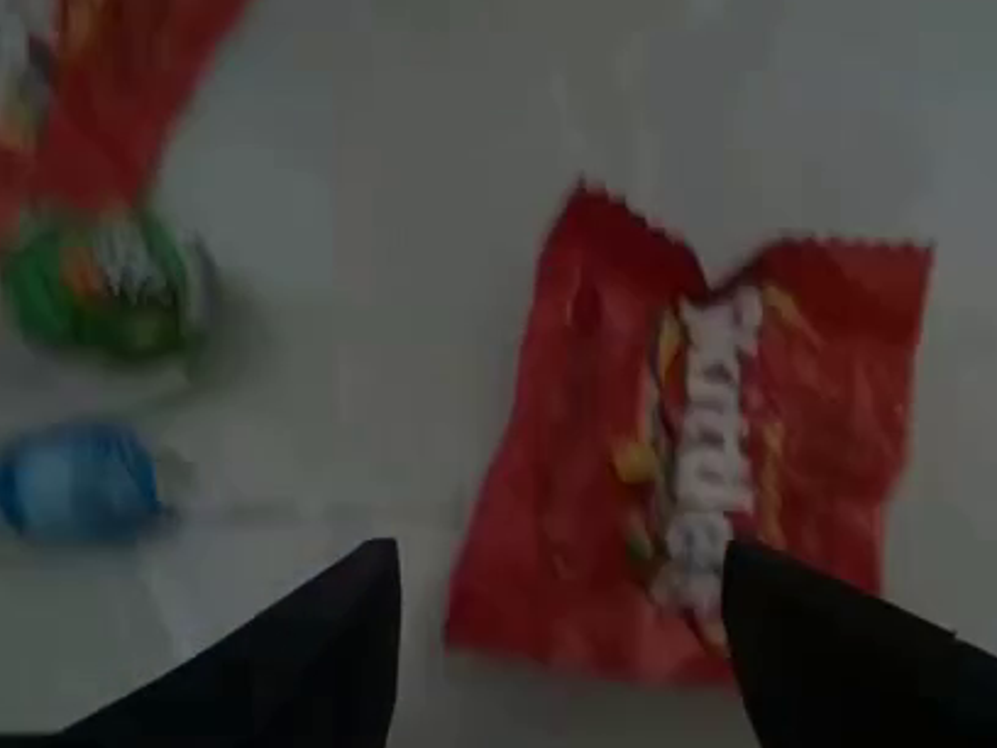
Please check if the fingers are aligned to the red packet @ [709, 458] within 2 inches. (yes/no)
yes

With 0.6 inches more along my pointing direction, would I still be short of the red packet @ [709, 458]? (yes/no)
yes

